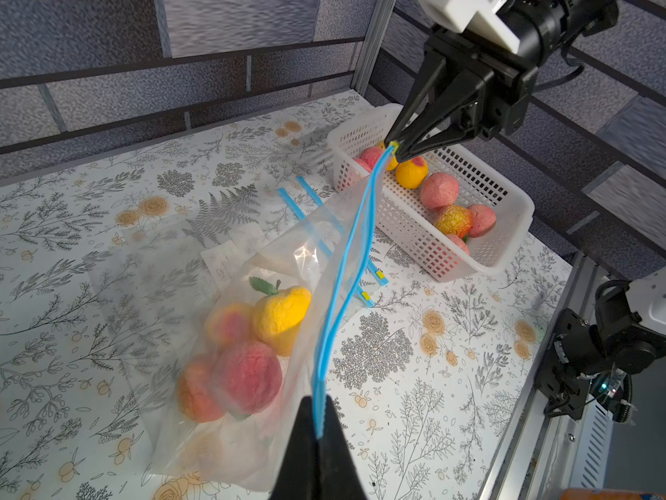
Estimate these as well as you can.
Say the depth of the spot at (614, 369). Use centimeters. 45.5 centimetres
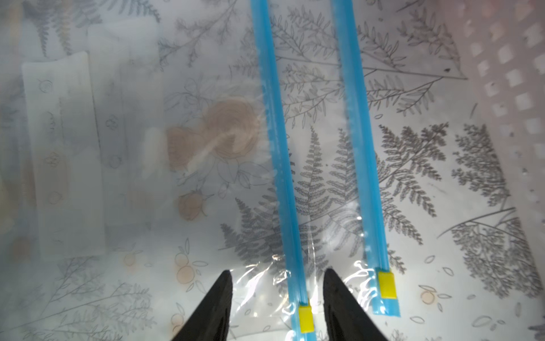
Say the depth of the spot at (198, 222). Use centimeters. 13.1 centimetres
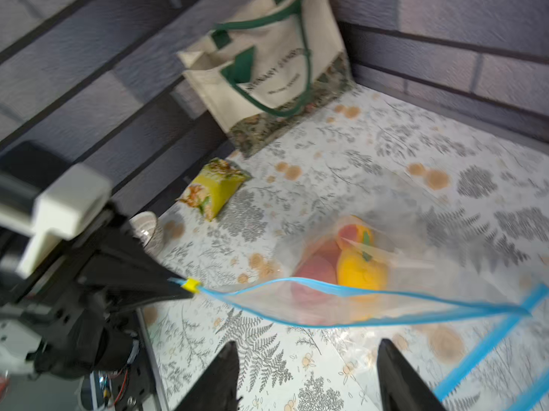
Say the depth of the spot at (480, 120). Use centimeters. 47.3 centimetres
